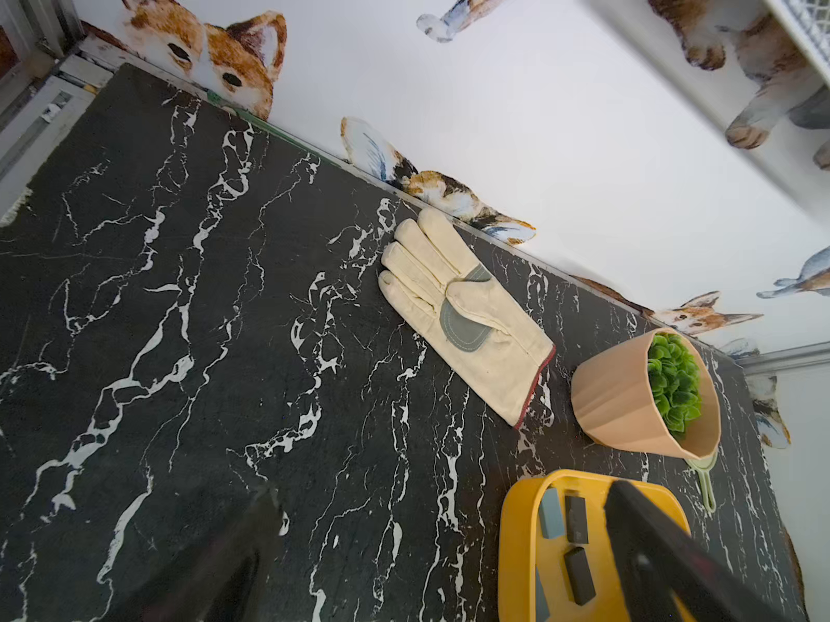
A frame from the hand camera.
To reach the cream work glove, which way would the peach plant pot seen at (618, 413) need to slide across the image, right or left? left
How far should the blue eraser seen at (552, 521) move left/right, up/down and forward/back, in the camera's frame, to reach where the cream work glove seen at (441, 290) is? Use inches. left by 4.8 inches, up by 9.4 inches, forward by 1.0 inches
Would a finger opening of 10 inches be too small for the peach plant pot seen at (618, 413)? nope
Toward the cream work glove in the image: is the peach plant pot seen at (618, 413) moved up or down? up
